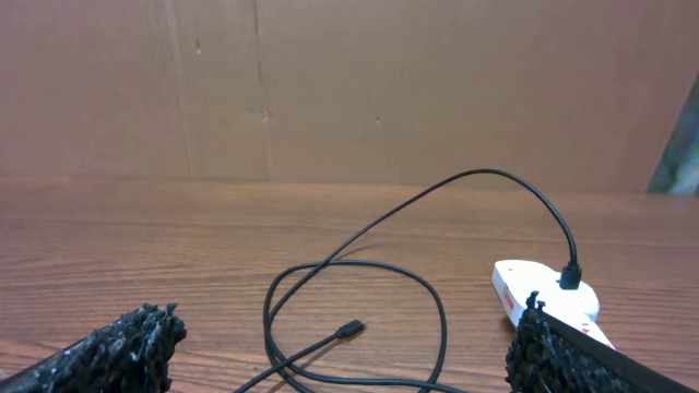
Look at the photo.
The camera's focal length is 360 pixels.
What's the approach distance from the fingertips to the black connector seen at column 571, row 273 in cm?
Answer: Around 16.5 cm to go.
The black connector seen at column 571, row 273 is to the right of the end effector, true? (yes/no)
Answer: yes
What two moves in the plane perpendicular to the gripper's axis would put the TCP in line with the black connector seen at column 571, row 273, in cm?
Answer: Shift 18.4 cm right and 10.7 cm down.
